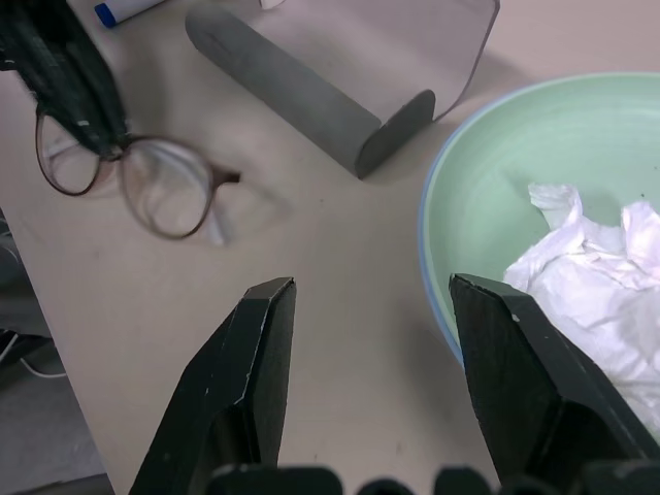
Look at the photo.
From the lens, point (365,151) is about 155 mm away.
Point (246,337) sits 61 mm from the camera.
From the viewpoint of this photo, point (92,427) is 123 mm away.
